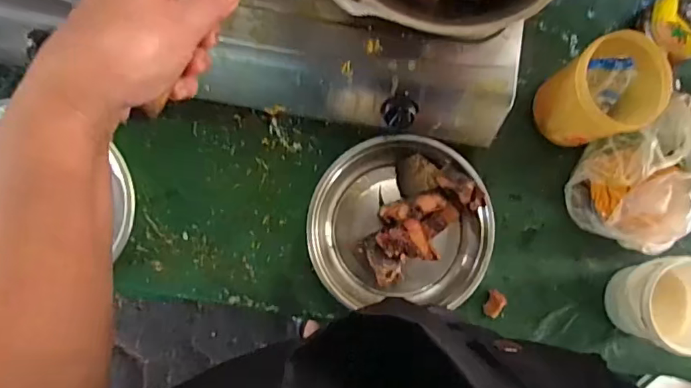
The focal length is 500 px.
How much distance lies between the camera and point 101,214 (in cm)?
29.3

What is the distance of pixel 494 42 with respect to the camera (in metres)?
0.633

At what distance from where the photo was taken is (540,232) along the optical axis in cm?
72.4

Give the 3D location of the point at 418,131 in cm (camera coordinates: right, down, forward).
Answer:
(10.1, -8.4, 68.0)

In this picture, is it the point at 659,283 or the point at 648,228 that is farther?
the point at 648,228

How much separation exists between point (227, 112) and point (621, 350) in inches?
26.46

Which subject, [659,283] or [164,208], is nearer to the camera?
[659,283]

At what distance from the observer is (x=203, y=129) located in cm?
70.5

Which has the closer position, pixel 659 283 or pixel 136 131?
pixel 659 283

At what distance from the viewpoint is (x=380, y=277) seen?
26.71 inches

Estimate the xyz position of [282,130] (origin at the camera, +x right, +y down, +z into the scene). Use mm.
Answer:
(-85, -86, 705)

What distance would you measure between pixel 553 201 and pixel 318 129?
0.365 meters

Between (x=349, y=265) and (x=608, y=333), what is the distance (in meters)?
0.409

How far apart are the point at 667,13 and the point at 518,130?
0.261 metres

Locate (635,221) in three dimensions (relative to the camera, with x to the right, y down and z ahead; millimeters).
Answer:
(409, 38, 662)

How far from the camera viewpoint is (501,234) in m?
0.725

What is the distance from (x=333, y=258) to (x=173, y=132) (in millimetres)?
275

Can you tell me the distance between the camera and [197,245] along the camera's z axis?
0.697 meters

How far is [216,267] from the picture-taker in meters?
0.696

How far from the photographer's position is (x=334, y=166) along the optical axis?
68.7 cm

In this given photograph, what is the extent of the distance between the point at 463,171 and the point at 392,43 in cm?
19.7
